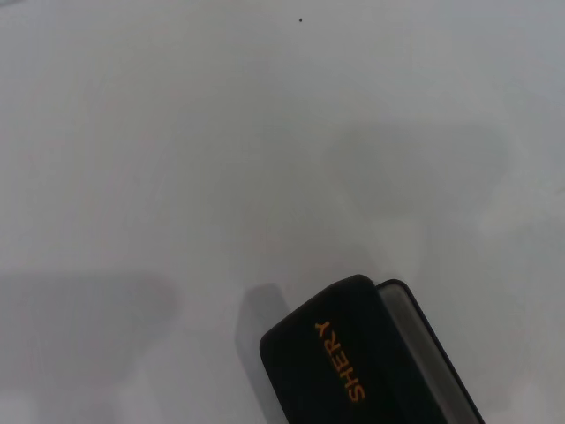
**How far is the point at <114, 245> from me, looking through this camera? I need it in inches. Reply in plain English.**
I'd say 10.5 inches.

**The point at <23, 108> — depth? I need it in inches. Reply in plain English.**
I'd say 11.4 inches.

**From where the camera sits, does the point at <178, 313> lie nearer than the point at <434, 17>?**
Yes

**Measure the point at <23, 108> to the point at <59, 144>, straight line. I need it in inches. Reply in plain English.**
That's roughly 1.2 inches.

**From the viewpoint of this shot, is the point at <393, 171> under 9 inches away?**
No

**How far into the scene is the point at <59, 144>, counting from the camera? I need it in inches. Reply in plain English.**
11.2 inches from the camera.

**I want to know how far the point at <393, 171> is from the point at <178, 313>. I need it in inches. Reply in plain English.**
roughly 5.6 inches

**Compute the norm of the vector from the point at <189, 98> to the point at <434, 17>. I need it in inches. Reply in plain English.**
~6.7 inches

